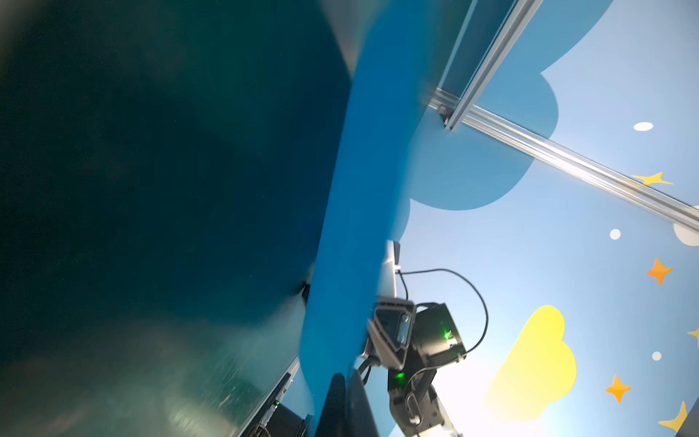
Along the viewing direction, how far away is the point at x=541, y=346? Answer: ~58.2 cm
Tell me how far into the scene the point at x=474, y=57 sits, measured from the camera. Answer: ~51.4 cm
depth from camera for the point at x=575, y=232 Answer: ~58.1 cm
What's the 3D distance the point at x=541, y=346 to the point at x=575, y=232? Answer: ~26.7 cm
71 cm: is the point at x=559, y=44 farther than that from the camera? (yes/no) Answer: No
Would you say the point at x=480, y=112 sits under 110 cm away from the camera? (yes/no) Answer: Yes
